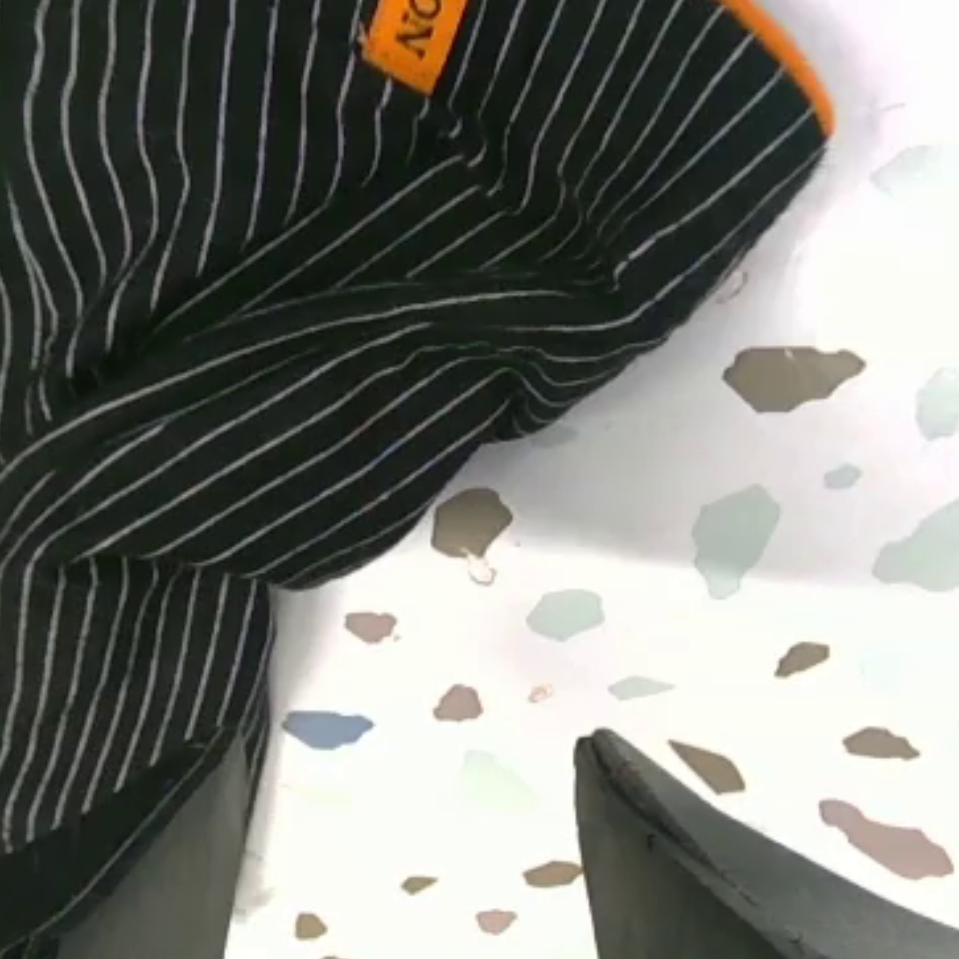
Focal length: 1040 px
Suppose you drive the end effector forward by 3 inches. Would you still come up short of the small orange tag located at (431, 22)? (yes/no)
No
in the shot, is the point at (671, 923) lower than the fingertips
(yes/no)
Yes
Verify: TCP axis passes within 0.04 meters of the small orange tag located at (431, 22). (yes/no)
No
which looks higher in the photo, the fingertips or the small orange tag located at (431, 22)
The small orange tag located at (431, 22)
